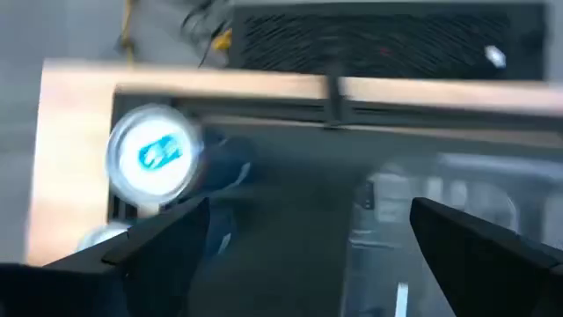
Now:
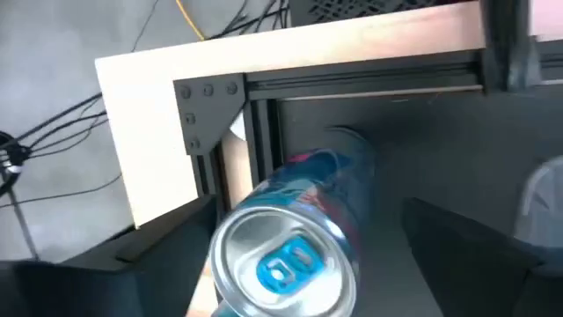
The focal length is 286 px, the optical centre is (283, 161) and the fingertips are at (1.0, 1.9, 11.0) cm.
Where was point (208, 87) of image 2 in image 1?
[142, 100]
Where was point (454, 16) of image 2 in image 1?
[316, 81]
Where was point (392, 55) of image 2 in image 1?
[274, 96]
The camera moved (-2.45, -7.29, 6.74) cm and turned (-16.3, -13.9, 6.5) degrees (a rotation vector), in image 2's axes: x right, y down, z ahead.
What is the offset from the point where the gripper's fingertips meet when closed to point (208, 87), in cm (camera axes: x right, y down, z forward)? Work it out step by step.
In image 1: (142, 100)
Lens distortion: small
Corrected for the turn = (142, 100) rotated by (16.3, 13.9, -6.5) degrees = (201, 30)
Disparity in y = 30 - 87 = -57 px
Pixels from centre = 30 - 161 = -131 px
Depth = (focal length * move down - pixels from centre * move ahead) / disparity = (286 * (-7.29) - (-131) * 6.74) / (-57) = (-2084.94 - (-882.94)) / (-57) = -1202 / (-57) = 21.1 cm
Right of the camera = (x - centre x) * depth / focal length = (208 - 283) * 21.1 / 286 = -5.5 cm
Down from the camera = (y - centre y) * depth / focal length = (87 - 161) * 21.1 / 286 = -5.5 cm
From the fingertips = (right, down, depth) - fingertips = (-5.5, -5.5, 21.1) - (1.0, 1.9, 11.0) = (-6.5, -7.4, 10.1) cm
Would closing now pinch that exact spot? no
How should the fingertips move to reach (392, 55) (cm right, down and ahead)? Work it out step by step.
In image 1: (274, 96)
Lens distortion: small
Corrected for the turn = (274, 96) rotated by (16.3, 13.9, -6.5) degrees = (334, -3)
Disparity in x = 334 - 392 = -58 px
Pixels from centre = 334 - 283 = 51 px
Depth = (focal length * move right - pixels from centre * move ahead) / disparity = (286 * (-2.45) - 51 * 6.74) / (-58) = (-700.7 - 343.74) / (-58) = -1044.44 / (-58) = 18.0 cm
Right of the camera = (x - centre x) * depth / focal length = (392 - 283) * 18.0 / 286 = 6.9 cm
Down from the camera = (y - centre y) * depth / focal length = (55 - 161) * 18.0 / 286 = -6.7 cm
From the fingertips = (right, down, depth) - fingertips = (6.9, -6.7, 18.0) - (1.0, 1.9, 11.0) = (5.9, -8.6, 7.0) cm
Would closing now pinch that exact spot? no
